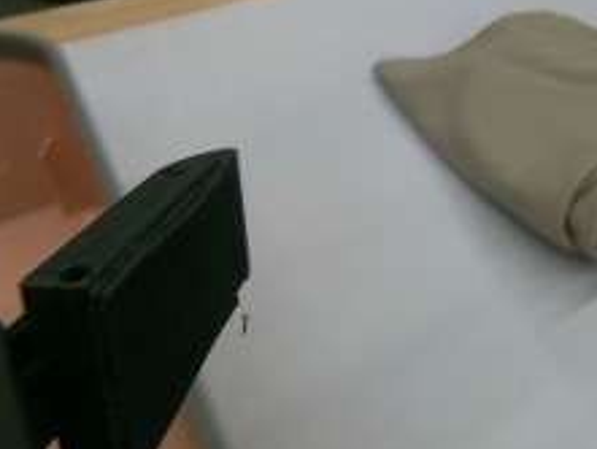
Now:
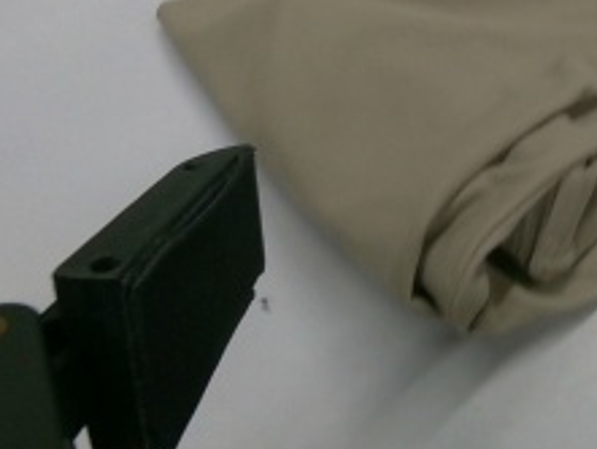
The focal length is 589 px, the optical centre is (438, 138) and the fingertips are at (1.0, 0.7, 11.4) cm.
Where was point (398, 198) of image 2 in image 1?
[555, 174]
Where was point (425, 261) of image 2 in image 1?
[572, 208]
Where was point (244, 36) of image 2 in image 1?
[443, 84]
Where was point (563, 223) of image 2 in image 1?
out of view
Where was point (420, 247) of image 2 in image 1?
[570, 200]
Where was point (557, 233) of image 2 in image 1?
out of view
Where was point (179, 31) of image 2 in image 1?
[392, 79]
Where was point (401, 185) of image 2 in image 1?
[556, 169]
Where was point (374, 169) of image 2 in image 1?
[537, 162]
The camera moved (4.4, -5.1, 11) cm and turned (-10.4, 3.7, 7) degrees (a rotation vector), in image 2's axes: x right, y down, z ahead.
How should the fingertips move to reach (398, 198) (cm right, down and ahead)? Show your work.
In image 1: (555, 174)
Lens distortion: small
With the camera's turn undone = (555, 174) rotated by (10.4, -3.7, -7) degrees = (514, 55)
Disparity in y = 55 - 198 = -143 px
Pixels from centre = 55 - 138 = -83 px
Depth = (focal length × move down - pixels from centre × move ahead) / disparity = (589 × (-5.1) - (-83) × 11) / (-143) = (-3003.9 - (-913)) / (-143) = -2090.9 / (-143) = 14.6 cm
Right of the camera = (x - centre x) × depth / focal length = (398 - 438) × 14.6 / 589 = -1.0 cm
Down from the camera = (y - centre y) × depth / focal length = (198 - 138) × 14.6 / 589 = 1.5 cm
From the fingertips = (right, down, depth) - fingertips = (-1.0, 1.5, 14.6) - (1.0, 0.7, 11.4) = (-2.0, 0.8, 3.2) cm
Would the fingertips close on that exact spot? no
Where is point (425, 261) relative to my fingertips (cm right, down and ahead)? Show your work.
In image 1: (572, 208)
Lens distortion: small
With the camera's turn undone = (572, 208) rotated by (10.4, -3.7, -7) degrees = (533, 86)
Disparity in y = 86 - 261 = -175 px
Pixels from centre = 86 - 138 = -52 px
Depth = (focal length × move down - pixels from centre × move ahead) / disparity = (589 × (-5.1) - (-52) × 11) / (-175) = (-3003.9 - (-572)) / (-175) = -2431.9 / (-175) = 13.9 cm
Right of the camera = (x - centre x) × depth / focal length = (425 - 438) × 13.9 / 589 = -0.3 cm
Down from the camera = (y - centre y) × depth / focal length = (261 - 138) × 13.9 / 589 = 2.9 cm
From the fingertips = (right, down, depth) - fingertips = (-0.3, 2.9, 13.9) - (1.0, 0.7, 11.4) = (-1.3, 2.2, 2.5) cm
Would the fingertips close on that exact spot? no
